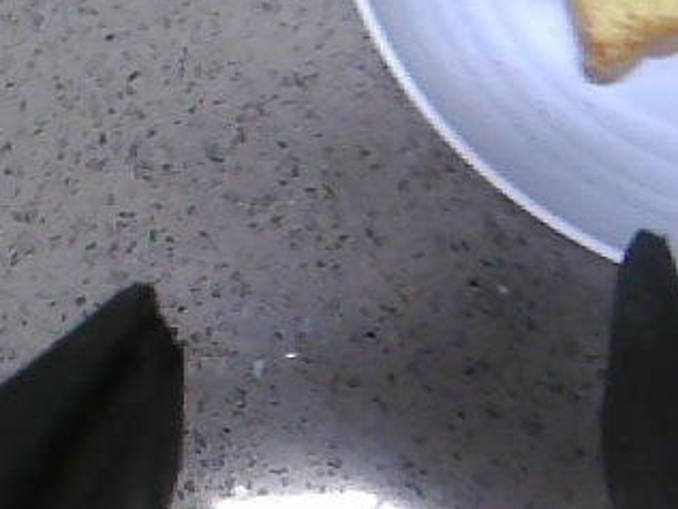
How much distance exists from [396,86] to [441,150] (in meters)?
0.02

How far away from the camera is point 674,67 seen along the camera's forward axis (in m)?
0.25

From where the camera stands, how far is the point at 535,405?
0.25 meters

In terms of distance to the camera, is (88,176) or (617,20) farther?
(88,176)

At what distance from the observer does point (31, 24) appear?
29.1 centimetres

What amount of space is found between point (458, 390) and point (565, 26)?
0.309 feet

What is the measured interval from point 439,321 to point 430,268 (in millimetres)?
13

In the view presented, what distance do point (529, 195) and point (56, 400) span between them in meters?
0.15

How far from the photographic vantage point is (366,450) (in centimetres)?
25.8

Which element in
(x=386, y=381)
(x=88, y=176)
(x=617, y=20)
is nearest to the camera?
(x=617, y=20)

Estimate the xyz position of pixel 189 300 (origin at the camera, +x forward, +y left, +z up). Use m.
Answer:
(0.271, 0.038, -0.011)

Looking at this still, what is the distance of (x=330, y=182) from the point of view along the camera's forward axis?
0.27 meters

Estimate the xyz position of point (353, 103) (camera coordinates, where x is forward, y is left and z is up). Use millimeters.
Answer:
(271, -4, 39)

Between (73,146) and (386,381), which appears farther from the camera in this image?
(73,146)

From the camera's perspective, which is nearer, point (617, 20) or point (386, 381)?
point (617, 20)

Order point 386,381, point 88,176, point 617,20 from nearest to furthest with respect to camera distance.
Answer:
point 617,20
point 386,381
point 88,176

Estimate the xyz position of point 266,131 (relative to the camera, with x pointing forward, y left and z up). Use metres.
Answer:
(0.274, 0.019, 0.032)

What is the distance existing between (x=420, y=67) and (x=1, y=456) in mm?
175

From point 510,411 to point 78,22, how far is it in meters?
0.15

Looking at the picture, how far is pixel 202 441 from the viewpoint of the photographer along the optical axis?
10.45 inches

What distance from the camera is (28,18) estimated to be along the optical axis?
0.29 metres

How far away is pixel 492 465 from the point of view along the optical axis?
0.824ft

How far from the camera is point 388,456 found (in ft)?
0.84
